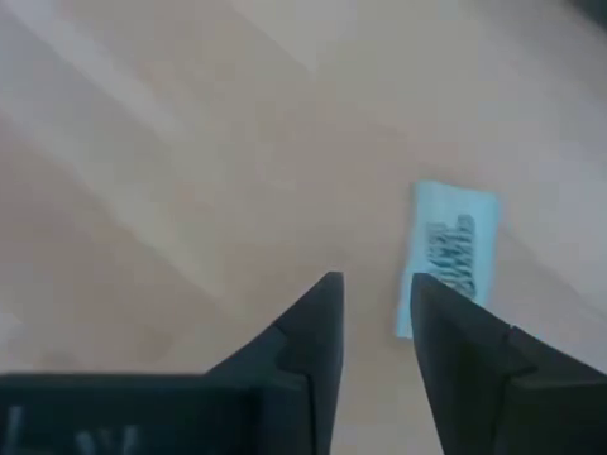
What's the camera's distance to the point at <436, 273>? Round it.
approximately 6 in
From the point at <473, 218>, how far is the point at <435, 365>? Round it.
approximately 4 in
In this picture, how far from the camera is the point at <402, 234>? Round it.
approximately 6 in
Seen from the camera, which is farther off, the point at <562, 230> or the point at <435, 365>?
the point at <562, 230>
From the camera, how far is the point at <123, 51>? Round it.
approximately 7 in
